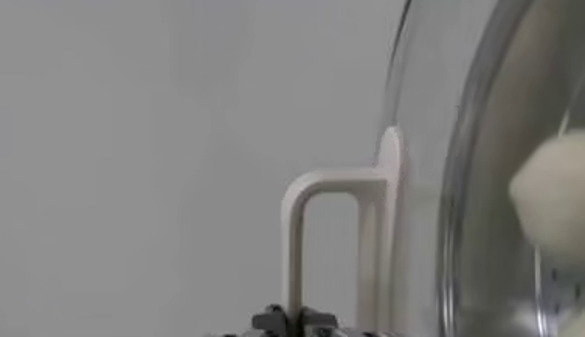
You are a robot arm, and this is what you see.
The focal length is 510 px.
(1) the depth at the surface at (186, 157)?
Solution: 56.5cm.
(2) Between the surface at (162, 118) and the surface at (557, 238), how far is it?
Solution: 40.7cm.
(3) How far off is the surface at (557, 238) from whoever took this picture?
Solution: 29.6cm.
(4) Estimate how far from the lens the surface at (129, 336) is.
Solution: 58.4cm.
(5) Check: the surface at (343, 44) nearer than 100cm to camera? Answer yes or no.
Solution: Yes.
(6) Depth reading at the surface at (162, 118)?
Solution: 55.9cm.
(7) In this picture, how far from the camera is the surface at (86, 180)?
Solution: 56.3cm.
